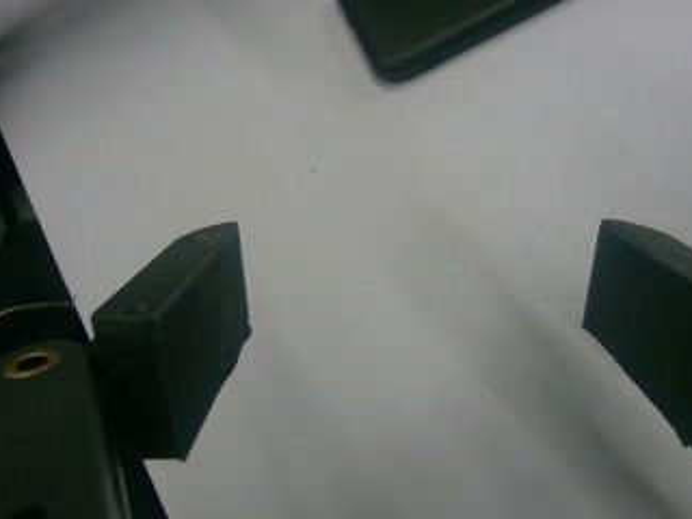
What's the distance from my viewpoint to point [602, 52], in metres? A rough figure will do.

0.16 m

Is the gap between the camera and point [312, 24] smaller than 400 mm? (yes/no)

Yes

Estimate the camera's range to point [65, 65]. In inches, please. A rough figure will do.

12 in

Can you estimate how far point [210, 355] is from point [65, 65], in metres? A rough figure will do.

0.30 m

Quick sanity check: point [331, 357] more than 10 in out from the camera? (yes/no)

No

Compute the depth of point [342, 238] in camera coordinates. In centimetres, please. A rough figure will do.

17 cm

